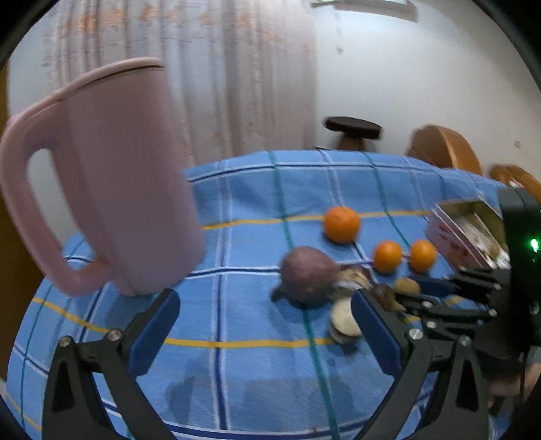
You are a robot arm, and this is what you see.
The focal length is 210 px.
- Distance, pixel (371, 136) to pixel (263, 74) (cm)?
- 115.2cm
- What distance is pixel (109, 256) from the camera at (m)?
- 0.147m
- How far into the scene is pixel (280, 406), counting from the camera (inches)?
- 4.2in
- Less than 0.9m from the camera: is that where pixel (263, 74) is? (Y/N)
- N
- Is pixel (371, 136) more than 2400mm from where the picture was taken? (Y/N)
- N
